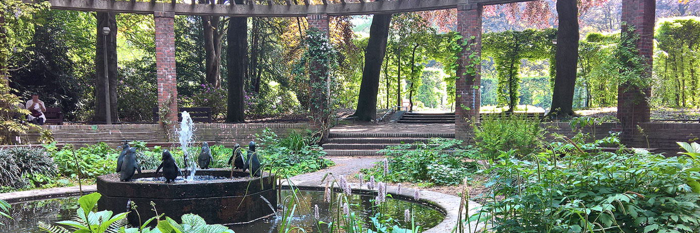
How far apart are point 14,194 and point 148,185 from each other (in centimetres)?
290

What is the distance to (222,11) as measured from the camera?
37.1ft

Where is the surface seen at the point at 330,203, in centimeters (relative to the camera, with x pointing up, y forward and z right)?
(-39, 218, -9)

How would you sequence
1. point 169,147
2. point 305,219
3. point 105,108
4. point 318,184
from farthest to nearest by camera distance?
point 105,108
point 169,147
point 318,184
point 305,219

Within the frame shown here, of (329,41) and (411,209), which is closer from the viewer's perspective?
(411,209)

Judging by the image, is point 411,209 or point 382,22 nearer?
point 411,209

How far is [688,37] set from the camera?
1974 cm

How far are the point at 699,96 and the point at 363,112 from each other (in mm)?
14278

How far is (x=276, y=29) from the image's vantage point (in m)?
20.5

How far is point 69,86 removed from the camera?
708 inches

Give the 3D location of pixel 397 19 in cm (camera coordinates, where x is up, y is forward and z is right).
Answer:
(377, 1908, 182)

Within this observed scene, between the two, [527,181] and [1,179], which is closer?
[527,181]

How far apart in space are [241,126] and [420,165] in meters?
5.54

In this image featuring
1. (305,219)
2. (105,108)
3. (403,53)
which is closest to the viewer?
(305,219)

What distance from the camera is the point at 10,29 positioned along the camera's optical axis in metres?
10.0

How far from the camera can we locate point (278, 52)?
2426cm

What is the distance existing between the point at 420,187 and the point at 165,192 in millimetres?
3423

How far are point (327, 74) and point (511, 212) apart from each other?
30.7ft

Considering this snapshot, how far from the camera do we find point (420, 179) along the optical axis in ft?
24.4

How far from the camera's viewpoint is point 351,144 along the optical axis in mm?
11362

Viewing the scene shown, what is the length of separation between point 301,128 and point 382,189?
9483 mm

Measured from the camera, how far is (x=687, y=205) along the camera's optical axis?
203 cm

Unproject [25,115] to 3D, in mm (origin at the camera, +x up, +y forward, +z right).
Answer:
(13, 10776, -7124)
